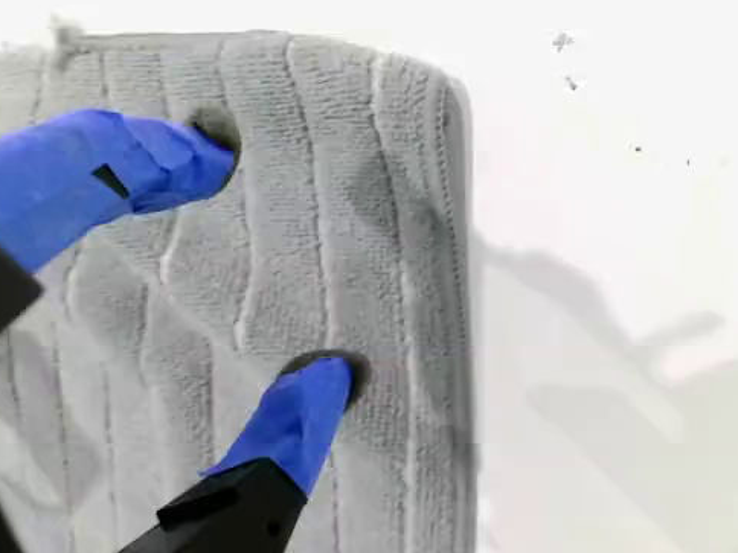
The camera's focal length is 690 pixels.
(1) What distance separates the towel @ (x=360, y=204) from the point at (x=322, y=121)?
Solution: 2.1 cm
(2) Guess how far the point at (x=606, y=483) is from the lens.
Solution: 16.2 cm
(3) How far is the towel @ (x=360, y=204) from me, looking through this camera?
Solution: 16.4 cm
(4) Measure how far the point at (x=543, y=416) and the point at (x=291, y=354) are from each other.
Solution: 6.5 cm
